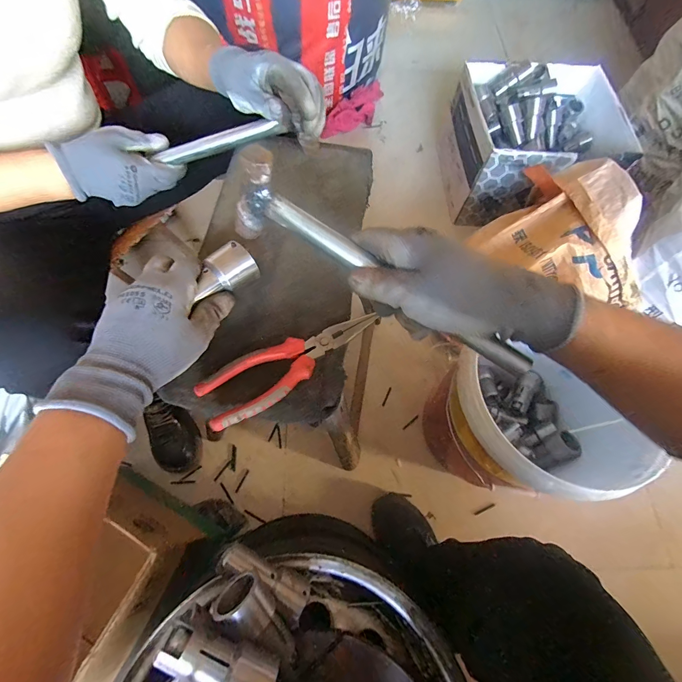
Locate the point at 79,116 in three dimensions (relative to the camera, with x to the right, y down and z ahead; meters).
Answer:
(-0.364, -0.312, 0.485)

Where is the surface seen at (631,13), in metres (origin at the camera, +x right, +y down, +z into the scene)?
(1.137, -1.283, 1.368)

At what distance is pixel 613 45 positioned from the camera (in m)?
1.44

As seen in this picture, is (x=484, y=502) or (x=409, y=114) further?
(x=409, y=114)

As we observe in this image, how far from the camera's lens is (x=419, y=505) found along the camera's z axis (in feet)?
2.40

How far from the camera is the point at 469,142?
0.91 metres

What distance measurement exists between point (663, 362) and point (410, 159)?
43.02 inches

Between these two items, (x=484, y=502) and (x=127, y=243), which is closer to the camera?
(x=127, y=243)

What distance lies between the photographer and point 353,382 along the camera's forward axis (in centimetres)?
72.8

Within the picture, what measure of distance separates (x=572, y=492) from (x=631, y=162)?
874mm

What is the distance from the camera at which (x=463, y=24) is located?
1.49m

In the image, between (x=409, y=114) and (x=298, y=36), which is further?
(x=409, y=114)

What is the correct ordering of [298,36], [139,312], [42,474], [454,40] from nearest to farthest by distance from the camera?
[42,474], [139,312], [298,36], [454,40]

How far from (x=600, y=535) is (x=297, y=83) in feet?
3.23

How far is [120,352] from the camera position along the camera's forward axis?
0.847ft

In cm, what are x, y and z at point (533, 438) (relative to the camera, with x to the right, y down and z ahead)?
(37.9, 19.2, 68.5)

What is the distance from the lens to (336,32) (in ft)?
3.05

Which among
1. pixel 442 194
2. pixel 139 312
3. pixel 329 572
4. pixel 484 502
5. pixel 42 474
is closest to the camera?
pixel 42 474

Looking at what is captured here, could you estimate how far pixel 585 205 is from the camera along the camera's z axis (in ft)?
2.22

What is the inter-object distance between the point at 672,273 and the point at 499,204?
0.43 m

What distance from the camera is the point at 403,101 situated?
119.9 centimetres

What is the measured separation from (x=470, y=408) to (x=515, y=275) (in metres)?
0.30

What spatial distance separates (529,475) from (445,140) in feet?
3.51
